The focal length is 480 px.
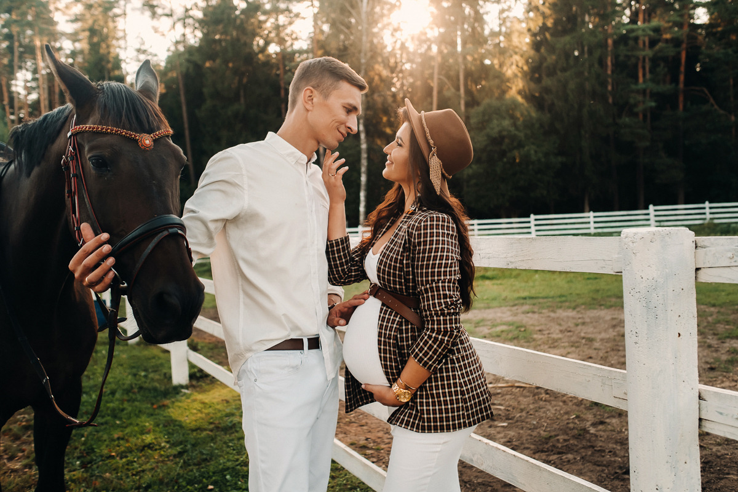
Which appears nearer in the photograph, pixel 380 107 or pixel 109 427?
pixel 109 427

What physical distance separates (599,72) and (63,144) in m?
29.3

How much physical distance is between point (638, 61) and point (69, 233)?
32.2m

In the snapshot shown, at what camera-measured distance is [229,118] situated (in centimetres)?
2645

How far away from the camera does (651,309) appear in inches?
59.7

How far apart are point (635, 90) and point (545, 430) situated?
29174 millimetres

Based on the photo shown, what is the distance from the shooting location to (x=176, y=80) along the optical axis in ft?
92.6

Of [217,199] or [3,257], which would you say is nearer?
[217,199]

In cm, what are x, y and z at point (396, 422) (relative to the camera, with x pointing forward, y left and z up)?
(170, -10, -62)

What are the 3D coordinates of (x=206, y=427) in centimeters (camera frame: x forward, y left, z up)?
(421, 141, -158)

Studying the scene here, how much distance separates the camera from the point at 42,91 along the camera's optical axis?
74.5 ft

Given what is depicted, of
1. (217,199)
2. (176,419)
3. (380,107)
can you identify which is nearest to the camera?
(217,199)

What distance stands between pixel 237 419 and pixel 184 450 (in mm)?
539

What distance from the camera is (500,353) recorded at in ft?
7.18

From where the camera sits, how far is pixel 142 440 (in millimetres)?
4012

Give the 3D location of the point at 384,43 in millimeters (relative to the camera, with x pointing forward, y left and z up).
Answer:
(20484, -637, 8539)

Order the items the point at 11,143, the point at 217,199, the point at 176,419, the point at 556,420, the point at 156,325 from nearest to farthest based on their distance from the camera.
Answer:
1. the point at 156,325
2. the point at 217,199
3. the point at 11,143
4. the point at 556,420
5. the point at 176,419

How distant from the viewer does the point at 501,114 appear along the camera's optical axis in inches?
960

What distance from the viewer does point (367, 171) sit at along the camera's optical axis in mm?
24375

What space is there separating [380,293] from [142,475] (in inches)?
108

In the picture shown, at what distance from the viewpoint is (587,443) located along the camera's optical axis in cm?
330

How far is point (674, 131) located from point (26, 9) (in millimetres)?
34116

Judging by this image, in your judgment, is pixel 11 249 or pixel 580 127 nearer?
pixel 11 249
